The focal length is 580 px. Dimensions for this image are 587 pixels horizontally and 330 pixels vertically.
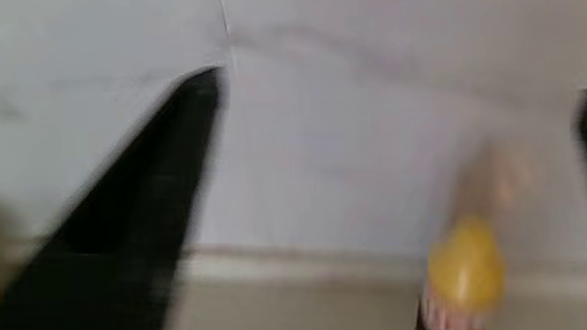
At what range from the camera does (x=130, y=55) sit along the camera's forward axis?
40.8cm

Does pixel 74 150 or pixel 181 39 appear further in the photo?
pixel 74 150

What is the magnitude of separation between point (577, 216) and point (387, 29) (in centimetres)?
27.0

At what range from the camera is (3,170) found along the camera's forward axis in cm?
53.1

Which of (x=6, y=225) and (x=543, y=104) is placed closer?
(x=543, y=104)

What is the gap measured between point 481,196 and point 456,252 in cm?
13.1

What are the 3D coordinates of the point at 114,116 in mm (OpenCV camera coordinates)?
(-138, -38, 459)

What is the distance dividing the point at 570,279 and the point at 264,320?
31.2 cm

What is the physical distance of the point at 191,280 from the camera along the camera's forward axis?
63.8cm

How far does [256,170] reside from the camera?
0.494 m

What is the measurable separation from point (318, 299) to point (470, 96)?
0.987ft

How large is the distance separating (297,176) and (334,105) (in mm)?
93

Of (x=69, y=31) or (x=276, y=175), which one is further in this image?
(x=276, y=175)

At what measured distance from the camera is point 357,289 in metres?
0.615

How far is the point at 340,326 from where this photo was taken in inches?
23.39

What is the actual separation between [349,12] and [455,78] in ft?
0.302

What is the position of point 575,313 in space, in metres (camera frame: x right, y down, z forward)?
(0.287, 0.151, 0.573)

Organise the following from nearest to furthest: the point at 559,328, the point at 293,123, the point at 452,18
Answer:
1. the point at 452,18
2. the point at 293,123
3. the point at 559,328

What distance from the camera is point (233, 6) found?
1.198ft

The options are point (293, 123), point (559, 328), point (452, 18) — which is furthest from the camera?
point (559, 328)

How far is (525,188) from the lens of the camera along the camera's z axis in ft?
1.561

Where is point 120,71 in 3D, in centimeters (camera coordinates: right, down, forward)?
(-12.3, -6.8, 42.1)

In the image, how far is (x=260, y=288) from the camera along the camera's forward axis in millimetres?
631
